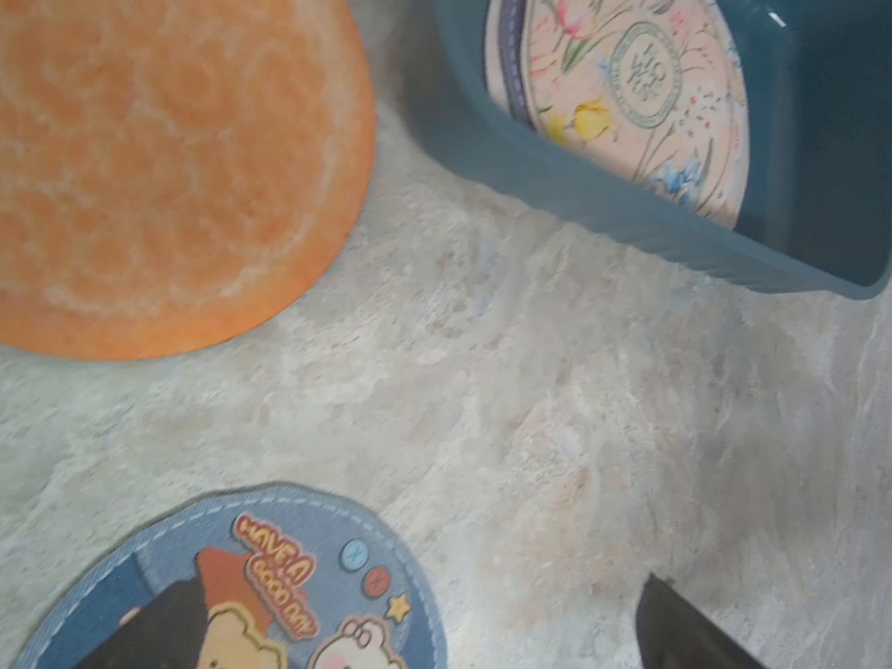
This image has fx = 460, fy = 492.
Query: Should the gripper move right or left so that it ends up farther from the blue cartoon coaster at x=282, y=615?
Result: Right.
Query: is the oval emblem at x=640, y=73 left of the gripper? (Y/N)
Result: N.
Query: Quick one: down or up in the image to get the gripper clear of the oval emblem at x=640, y=73?
Result: Down.
